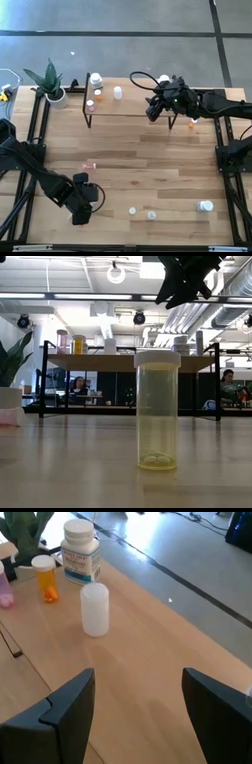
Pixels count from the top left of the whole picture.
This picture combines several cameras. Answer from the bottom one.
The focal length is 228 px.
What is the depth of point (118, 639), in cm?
28.7
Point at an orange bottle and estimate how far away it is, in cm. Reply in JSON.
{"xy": [44, 577], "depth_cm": 29.0}
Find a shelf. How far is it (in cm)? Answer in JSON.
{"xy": [122, 680], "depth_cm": 25.2}
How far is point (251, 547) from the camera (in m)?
2.340
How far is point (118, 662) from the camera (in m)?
0.266
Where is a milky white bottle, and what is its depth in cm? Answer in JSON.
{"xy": [95, 611], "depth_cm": 25.6}
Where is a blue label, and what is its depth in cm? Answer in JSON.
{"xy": [79, 552], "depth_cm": 30.5}
